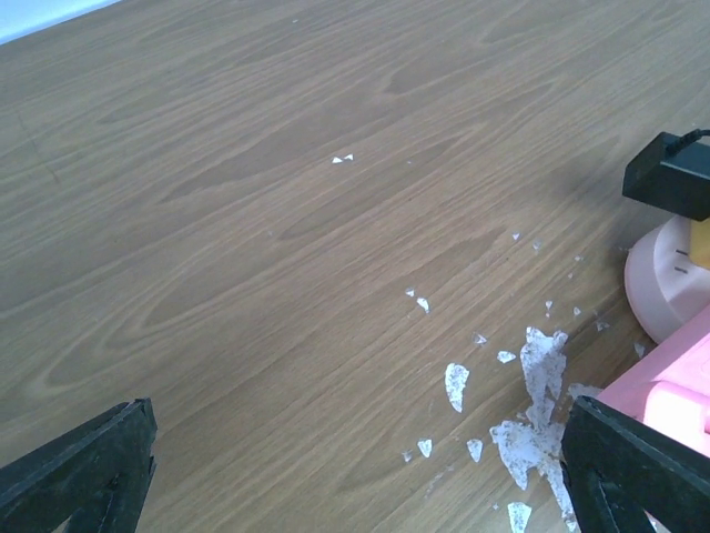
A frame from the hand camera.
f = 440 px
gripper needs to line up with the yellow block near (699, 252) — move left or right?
Right.
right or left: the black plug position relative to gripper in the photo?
Right.
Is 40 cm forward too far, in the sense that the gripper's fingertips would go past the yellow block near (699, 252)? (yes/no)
Yes.
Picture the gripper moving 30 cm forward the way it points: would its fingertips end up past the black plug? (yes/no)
Yes.
